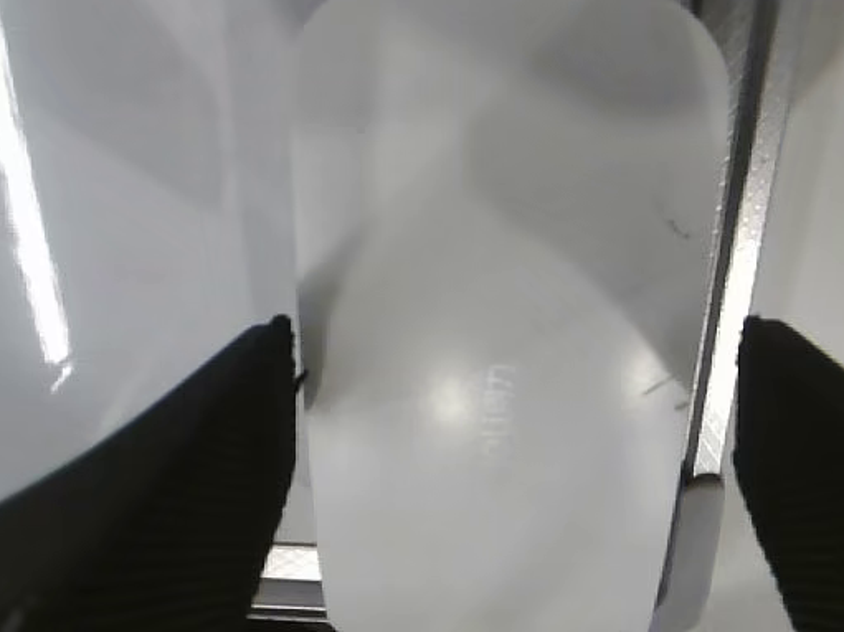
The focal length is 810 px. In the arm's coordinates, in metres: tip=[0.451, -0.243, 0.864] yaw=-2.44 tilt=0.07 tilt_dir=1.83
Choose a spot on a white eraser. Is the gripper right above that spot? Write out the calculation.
White eraser: at (507, 304)
Where the gripper would land: (511, 353)
Offset right in the picture ≈ -0.001 m
Offset up in the picture ≈ 0.008 m
Picture right, in the arm's axes = (cos(yaw), sin(yaw)) = (cos(-2.44), sin(-2.44)) = (-0.764, -0.645)
Picture up, in the arm's axes = (-sin(yaw), cos(yaw)) = (0.645, -0.764)
Move = offset right · picture right + offset up · picture up = -0.001 · (-0.764, -0.645) + 0.008 · (0.645, -0.764) = (0.006, -0.005) m
Goal = tip + move = (0.451, -0.243) + (0.006, -0.005) = (0.457, -0.248) m
Length of the move = √(0.006² + (-0.005)²) = 0.008 m
Lined up (within 0.02 m)? 0.008 < 0.02, so yes
